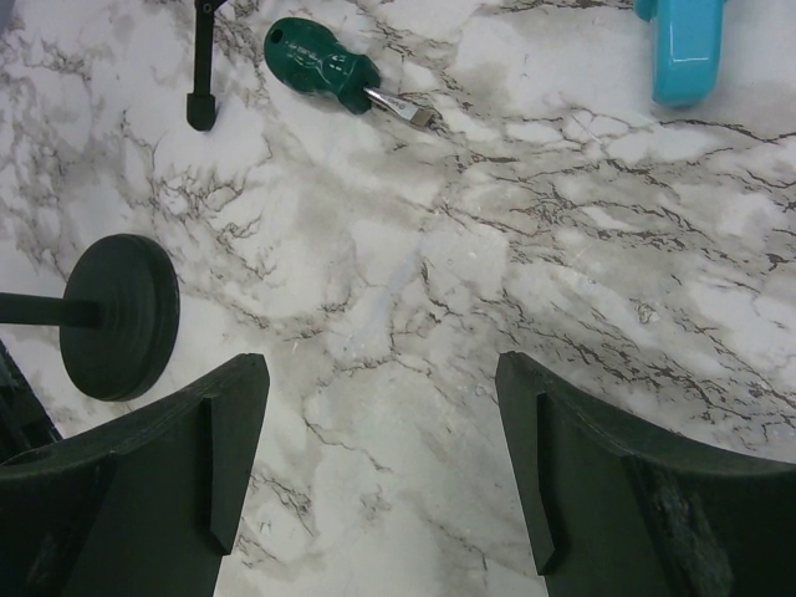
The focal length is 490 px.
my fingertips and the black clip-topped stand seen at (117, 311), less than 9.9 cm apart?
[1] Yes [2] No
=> 2
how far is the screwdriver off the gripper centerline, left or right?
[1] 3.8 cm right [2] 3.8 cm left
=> 2
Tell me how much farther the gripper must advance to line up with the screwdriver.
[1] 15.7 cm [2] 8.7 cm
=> 1
